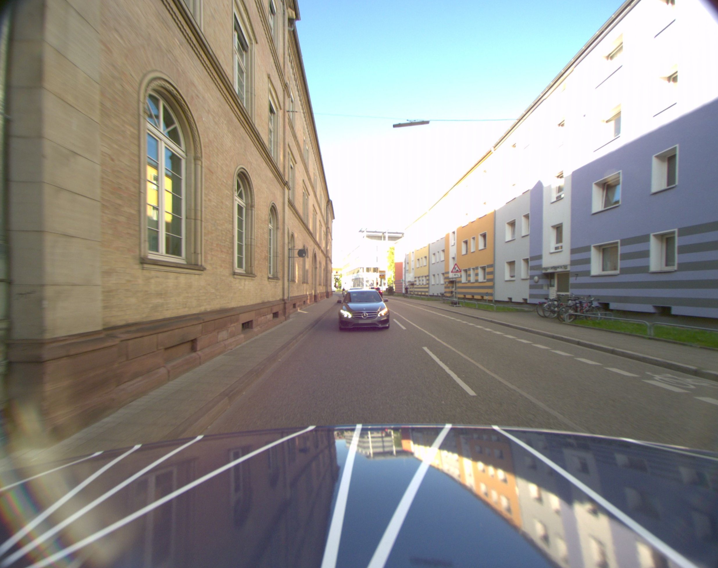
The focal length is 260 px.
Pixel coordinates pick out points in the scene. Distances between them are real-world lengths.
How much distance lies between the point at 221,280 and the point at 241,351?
69.3 inches

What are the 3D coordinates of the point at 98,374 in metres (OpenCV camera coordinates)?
(-2.76, 0.96, 2.78)

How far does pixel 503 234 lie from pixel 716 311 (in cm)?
1245

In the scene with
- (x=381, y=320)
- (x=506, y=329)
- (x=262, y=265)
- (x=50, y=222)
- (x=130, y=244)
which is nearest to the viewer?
(x=50, y=222)

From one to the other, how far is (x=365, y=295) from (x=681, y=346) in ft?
30.2

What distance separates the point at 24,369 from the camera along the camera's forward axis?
224 cm

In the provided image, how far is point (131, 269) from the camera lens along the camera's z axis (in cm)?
348

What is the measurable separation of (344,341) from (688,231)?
11.3 metres

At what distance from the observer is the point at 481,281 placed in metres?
22.7

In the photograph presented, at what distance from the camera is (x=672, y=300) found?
8.63m

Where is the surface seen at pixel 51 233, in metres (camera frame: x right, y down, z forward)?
(-2.85, -0.46, 2.47)

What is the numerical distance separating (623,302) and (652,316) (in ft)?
3.34

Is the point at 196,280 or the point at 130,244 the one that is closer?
the point at 130,244

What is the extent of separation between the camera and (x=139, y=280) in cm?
360

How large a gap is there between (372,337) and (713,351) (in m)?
8.13

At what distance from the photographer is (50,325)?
245cm

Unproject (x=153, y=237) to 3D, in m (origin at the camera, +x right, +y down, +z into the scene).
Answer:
(-3.23, -0.72, 4.20)

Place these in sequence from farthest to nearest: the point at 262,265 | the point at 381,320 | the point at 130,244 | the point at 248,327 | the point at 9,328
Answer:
the point at 381,320
the point at 262,265
the point at 248,327
the point at 130,244
the point at 9,328

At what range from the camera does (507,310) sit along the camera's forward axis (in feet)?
52.8

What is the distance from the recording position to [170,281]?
4.19m

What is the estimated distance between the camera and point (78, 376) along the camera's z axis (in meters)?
2.59

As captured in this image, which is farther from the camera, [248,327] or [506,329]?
[506,329]

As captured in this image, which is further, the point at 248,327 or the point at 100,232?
the point at 248,327
